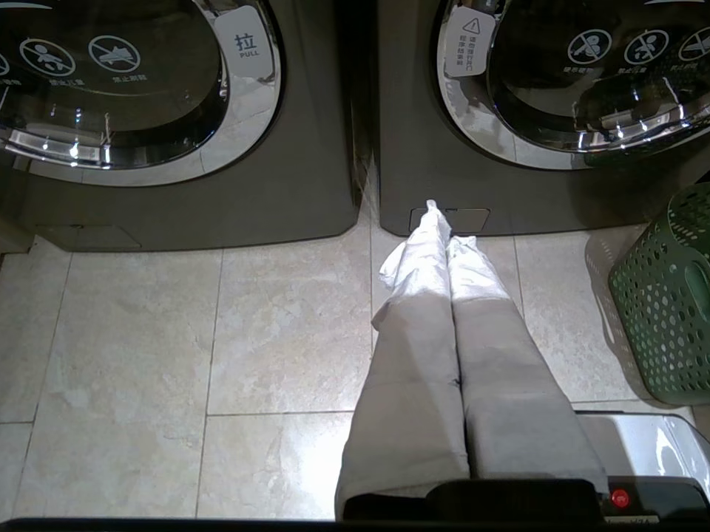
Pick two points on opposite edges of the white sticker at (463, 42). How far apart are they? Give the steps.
True span: about 5.4 cm
Edges: (446, 39), (488, 48)
Span in pixels = sqrt((488 - 446)^2 + (48 - 39)^2) = 43 px
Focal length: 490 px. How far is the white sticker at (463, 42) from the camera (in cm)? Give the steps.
Distance from the camera = focal length * true span / span in pixels = 490 * 5.4 / 43 = 61.5 cm
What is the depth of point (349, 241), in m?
1.136
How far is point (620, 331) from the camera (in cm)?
107.4
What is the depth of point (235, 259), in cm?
111.3
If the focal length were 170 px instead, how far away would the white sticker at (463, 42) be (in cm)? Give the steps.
Distance from the camera = focal length * true span / span in pixels = 170 * 5.4 / 43 = 21.3 cm
